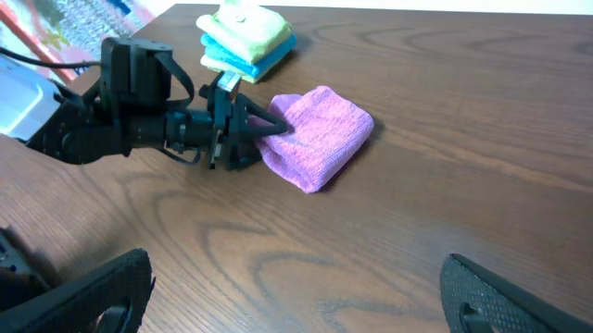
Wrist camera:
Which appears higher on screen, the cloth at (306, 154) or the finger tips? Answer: In the picture, the cloth at (306, 154) appears higher than the finger tips.
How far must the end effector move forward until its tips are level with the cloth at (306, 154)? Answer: 28.8 cm from the fingertips.
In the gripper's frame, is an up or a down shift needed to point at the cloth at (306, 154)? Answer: Move the gripper down.
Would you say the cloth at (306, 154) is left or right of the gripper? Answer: For the cloth at (306, 154), it's right.
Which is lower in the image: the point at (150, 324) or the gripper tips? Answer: In the image, the point at (150, 324) appears lower than the gripper tips.
